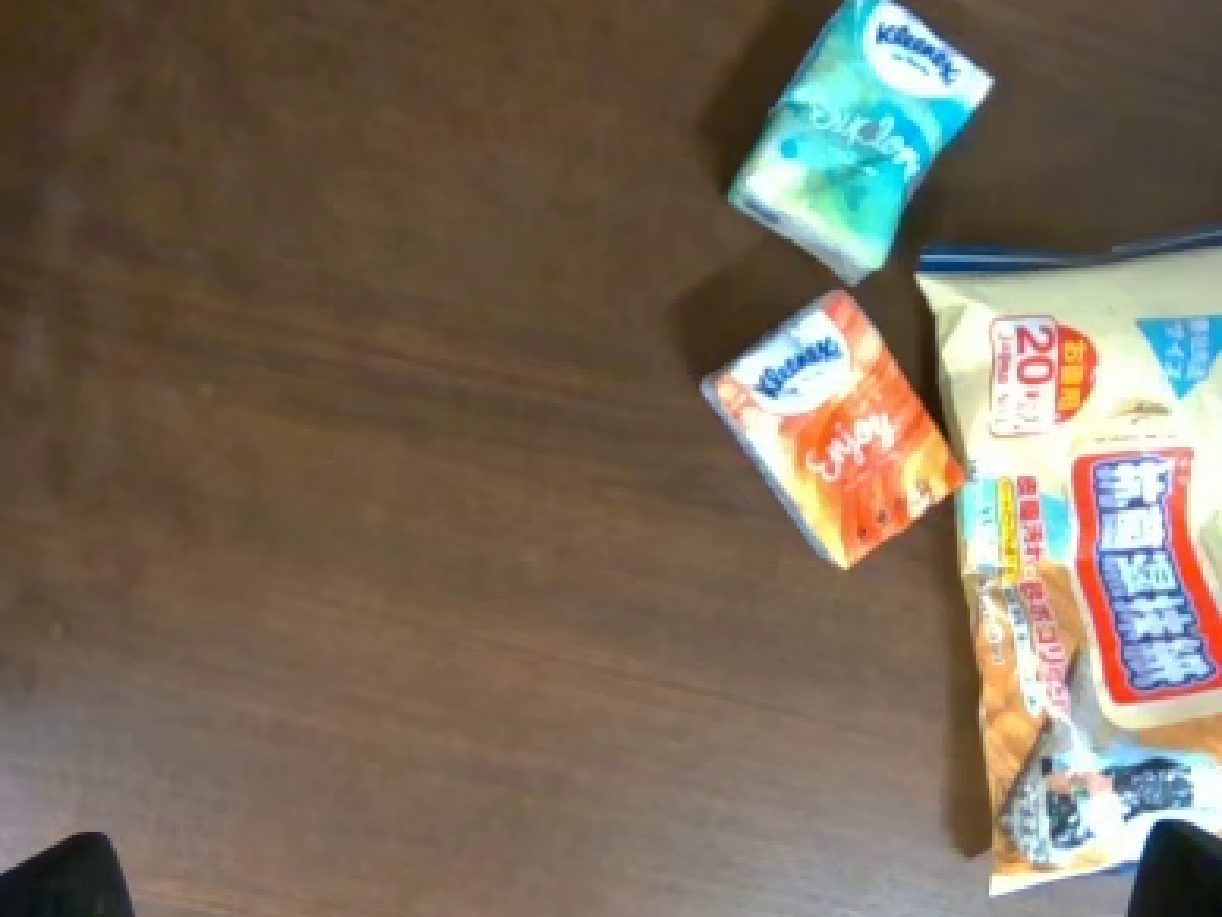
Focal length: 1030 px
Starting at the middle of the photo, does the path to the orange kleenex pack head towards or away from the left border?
Away from.
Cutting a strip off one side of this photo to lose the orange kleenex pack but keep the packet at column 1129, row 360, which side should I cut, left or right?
Left.
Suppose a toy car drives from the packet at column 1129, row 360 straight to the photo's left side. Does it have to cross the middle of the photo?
Yes.
